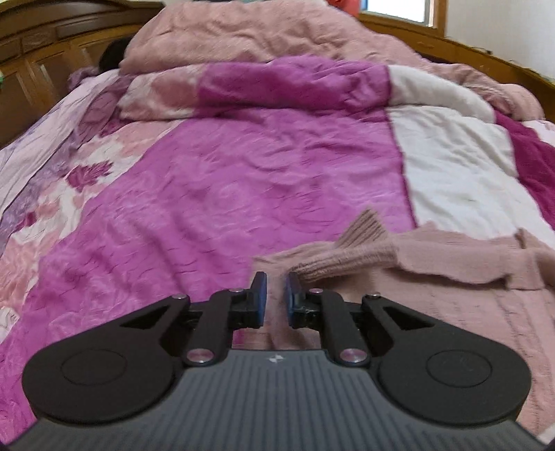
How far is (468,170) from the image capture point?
333 mm

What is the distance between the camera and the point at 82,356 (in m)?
0.048

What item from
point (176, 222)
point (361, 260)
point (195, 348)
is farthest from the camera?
point (176, 222)

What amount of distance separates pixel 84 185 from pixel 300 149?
0.350 metres

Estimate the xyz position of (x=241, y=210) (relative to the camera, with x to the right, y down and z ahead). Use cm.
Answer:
(-3.7, -0.8, 26.8)

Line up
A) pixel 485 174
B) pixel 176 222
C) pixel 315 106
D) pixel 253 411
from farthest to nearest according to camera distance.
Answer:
pixel 315 106
pixel 485 174
pixel 176 222
pixel 253 411

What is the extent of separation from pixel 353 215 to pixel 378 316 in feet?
0.671

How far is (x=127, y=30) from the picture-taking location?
0.989 m

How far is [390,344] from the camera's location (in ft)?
0.207

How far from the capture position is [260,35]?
61.0 cm

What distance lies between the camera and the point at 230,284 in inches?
7.93

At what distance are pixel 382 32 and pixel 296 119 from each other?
76.48 inches

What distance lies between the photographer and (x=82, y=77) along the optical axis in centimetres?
70.5

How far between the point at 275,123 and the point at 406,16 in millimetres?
2603

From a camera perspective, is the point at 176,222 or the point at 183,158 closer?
the point at 176,222

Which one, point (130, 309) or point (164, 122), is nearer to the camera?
point (130, 309)

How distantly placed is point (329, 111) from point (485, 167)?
31.7 centimetres

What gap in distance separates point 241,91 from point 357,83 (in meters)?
0.236

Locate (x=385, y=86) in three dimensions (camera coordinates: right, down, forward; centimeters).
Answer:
(22.0, -26.7, 44.9)

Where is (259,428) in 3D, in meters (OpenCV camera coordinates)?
(-0.003, 0.040, 0.037)

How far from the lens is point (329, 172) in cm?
32.5

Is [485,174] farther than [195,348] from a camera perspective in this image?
Yes

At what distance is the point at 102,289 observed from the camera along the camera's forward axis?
0.641 ft
